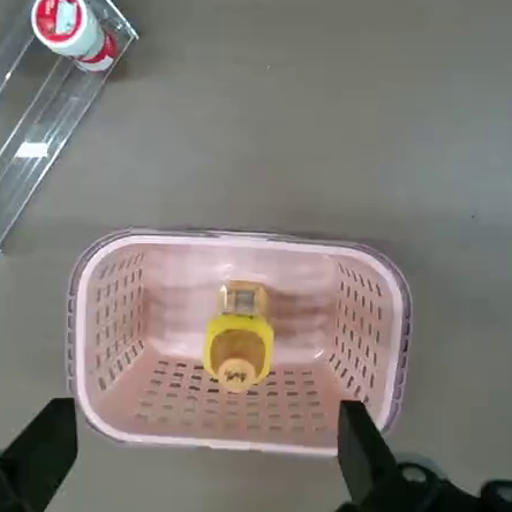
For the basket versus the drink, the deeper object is the basket.
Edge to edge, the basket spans 20 cm.
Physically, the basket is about 30 cm in length.
